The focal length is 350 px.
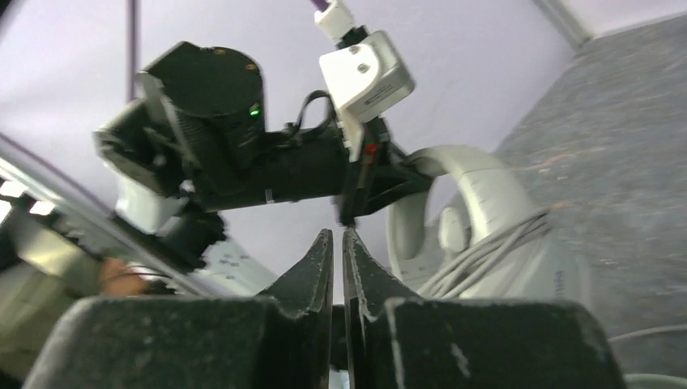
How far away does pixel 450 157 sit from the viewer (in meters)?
0.25

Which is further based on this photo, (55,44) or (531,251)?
(55,44)

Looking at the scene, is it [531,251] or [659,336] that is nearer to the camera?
[531,251]

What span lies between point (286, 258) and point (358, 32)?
2.311ft

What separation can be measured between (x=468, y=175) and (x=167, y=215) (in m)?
0.38

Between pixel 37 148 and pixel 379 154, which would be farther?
pixel 37 148

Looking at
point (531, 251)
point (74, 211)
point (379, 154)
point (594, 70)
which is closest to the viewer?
point (531, 251)

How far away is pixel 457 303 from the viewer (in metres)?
0.03

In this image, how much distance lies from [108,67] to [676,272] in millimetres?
943

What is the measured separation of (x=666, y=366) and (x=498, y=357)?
389 millimetres

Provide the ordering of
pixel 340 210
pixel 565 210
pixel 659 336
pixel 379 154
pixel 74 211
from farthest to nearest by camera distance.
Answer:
pixel 74 211 → pixel 565 210 → pixel 659 336 → pixel 340 210 → pixel 379 154

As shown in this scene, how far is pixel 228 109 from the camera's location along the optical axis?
0.19m

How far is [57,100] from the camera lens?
0.72 metres

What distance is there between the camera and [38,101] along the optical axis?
71.4 cm

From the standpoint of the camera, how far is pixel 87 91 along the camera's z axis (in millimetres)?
717

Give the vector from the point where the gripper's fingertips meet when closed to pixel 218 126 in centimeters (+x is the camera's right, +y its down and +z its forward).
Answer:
(-6.6, -5.5, 4.2)

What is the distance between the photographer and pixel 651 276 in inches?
13.54

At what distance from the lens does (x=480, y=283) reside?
19.6 centimetres

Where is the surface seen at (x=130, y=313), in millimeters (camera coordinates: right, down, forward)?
(-20, 11, 33)

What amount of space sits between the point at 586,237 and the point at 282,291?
1.556 ft

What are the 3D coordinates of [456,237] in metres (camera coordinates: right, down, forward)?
(0.071, 0.026, 0.217)

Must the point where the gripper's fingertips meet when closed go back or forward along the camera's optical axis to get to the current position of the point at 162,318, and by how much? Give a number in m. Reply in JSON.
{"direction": "back", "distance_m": 0.117}

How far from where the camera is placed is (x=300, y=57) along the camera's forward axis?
75.3cm

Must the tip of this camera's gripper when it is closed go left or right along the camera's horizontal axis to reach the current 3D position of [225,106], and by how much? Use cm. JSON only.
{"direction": "left", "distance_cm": 6.1}

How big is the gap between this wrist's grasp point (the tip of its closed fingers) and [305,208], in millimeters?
688

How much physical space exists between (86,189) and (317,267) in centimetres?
86.7

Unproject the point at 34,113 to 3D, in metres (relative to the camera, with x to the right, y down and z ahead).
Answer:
(-0.636, -0.171, 0.718)
